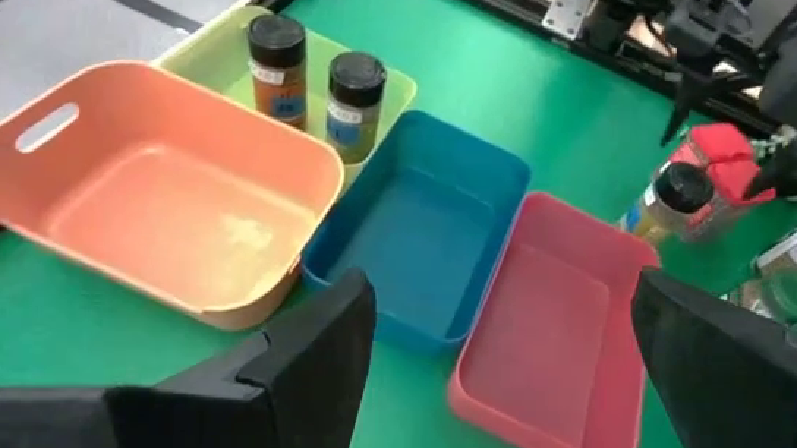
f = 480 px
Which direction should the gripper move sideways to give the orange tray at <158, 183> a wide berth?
Right.
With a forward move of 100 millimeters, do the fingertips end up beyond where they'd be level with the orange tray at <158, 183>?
No.
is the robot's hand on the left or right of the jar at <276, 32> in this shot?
Right.
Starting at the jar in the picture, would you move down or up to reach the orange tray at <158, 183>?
Down.
